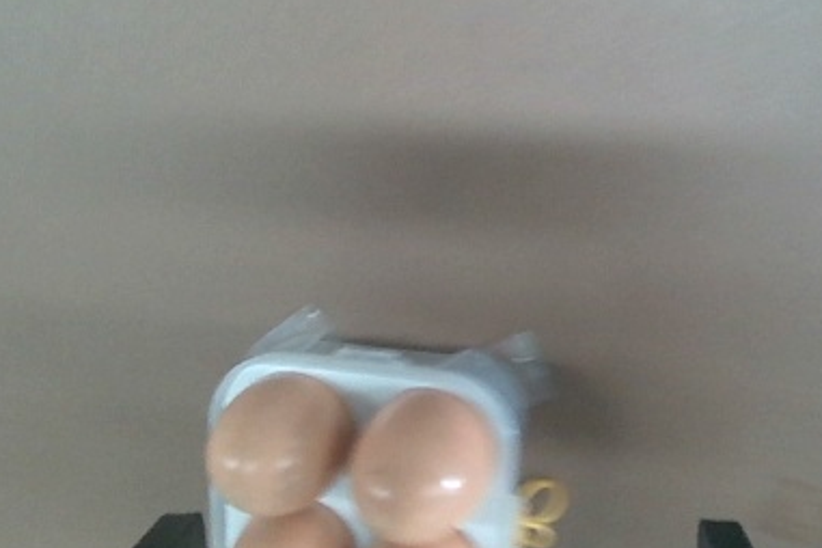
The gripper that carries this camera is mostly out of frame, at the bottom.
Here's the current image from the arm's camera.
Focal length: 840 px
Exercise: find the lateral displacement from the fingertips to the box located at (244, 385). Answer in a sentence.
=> I need to move sideways to line up with the box located at (244, 385), and the move is 0.077 m left.
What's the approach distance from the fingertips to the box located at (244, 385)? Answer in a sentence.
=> To be level with the box located at (244, 385), the gripper must still advance 0.111 m.
